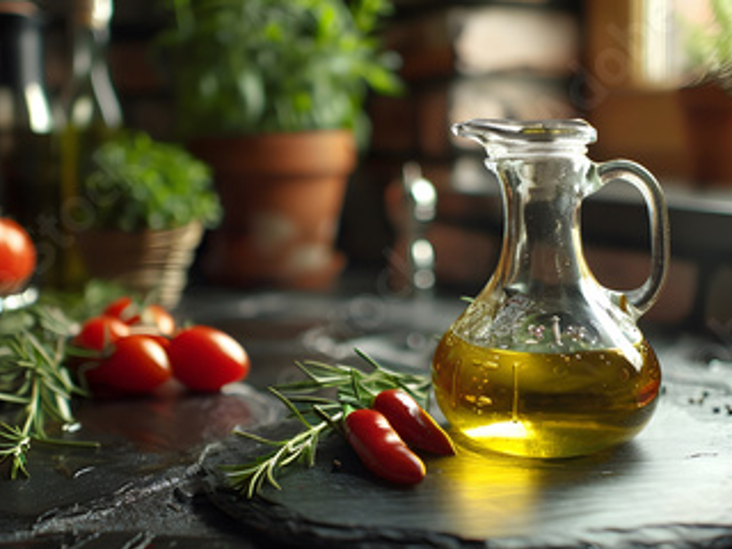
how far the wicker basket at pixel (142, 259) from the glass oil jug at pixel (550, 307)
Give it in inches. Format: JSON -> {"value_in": 17.2}
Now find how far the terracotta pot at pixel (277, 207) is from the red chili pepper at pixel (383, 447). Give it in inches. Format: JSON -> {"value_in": 20.0}
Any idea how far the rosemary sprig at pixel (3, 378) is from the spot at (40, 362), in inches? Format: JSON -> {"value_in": 1.3}
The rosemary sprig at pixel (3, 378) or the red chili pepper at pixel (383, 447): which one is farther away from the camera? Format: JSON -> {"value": "rosemary sprig"}
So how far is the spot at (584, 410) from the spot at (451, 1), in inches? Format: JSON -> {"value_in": 22.6}
